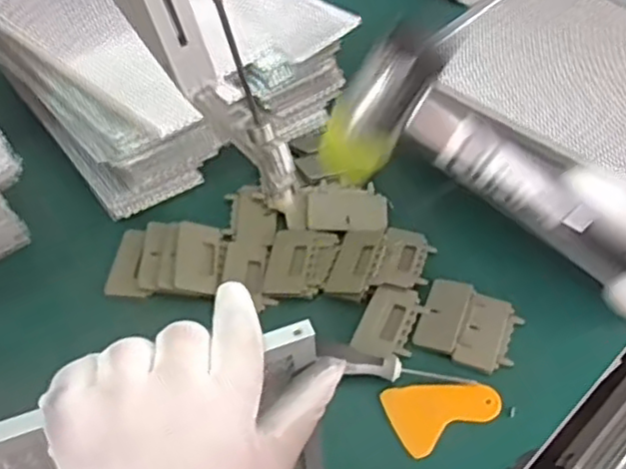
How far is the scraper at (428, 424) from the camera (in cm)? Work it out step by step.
Opposite edges: (379, 401), (502, 401)
True size ≈ 11.2 cm
Size in pixels = 502 − 379 = 123 px
Focal length ≈ 680 px
Distance = focal length × true size ÷ size in pixels = 680 × 11.2 ÷ 123 = 61.9 cm
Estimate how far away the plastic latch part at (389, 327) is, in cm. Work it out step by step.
Opposite edges: (398, 289), (375, 358)
True size ≈ 7.1 cm
Size in pixels = √((398 − 375)² + (358 − 289)²) = 73 px
Distance = focal length × true size ÷ size in pixels = 680 × 7.1 ÷ 73 = 66.1 cm
